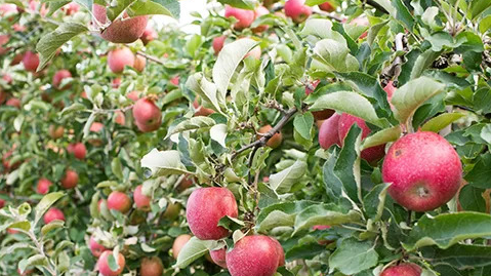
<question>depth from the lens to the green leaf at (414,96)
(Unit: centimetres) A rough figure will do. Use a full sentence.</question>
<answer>Along the camera's viewing axis, the green leaf at (414,96) is 76 centimeters out.</answer>
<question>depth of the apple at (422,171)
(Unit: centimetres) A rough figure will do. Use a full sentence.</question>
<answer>Along the camera's viewing axis, the apple at (422,171) is 76 centimeters out.</answer>
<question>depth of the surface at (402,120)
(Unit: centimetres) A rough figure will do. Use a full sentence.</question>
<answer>Along the camera's viewing axis, the surface at (402,120) is 80 centimeters out.</answer>
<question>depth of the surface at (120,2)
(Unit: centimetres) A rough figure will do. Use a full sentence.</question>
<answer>Along the camera's viewing axis, the surface at (120,2) is 88 centimeters out.</answer>
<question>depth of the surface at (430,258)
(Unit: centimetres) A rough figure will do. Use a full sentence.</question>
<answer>Along the camera's viewing axis, the surface at (430,258) is 81 centimeters out.</answer>
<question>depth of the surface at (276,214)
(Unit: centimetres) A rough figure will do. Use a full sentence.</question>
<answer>Along the camera's viewing axis, the surface at (276,214) is 87 centimeters out.</answer>
